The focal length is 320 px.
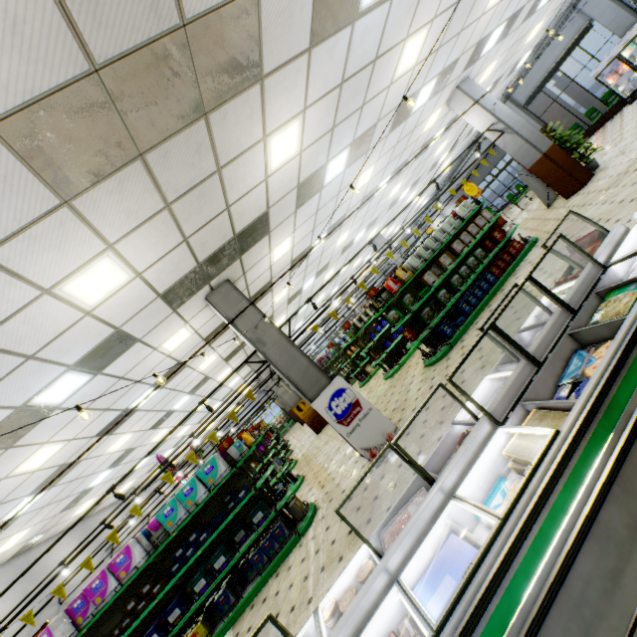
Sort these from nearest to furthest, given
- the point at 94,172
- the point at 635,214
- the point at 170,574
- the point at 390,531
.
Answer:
the point at 390,531 → the point at 94,172 → the point at 635,214 → the point at 170,574

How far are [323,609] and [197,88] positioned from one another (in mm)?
4915

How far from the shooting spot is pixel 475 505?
1.86 meters

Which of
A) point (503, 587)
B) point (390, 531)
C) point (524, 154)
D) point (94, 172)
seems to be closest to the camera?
point (503, 587)

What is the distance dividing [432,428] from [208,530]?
474 centimetres

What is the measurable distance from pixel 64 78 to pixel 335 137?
16.4 feet

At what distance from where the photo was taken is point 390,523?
2578 mm

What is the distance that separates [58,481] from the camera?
27.5 ft

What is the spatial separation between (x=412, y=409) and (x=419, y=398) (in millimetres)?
333

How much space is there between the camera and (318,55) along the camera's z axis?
14.4ft

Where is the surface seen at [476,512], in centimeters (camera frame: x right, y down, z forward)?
(90, 111, 183)

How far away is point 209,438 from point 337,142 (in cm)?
671

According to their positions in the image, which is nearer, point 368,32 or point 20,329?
point 20,329

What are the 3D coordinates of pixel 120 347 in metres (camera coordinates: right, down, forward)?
(-3.71, 0.55, 5.98)

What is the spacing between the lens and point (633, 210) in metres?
5.44

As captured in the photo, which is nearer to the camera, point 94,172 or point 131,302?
point 94,172

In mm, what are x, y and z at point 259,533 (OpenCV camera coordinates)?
(-1258, 4577, 6766)

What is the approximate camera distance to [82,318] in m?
4.57

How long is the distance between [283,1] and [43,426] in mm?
7567

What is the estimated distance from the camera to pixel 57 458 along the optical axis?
24.0 ft

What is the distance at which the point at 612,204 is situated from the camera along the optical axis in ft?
21.3

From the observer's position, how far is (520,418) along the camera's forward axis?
231cm

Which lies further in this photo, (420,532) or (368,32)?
(368,32)
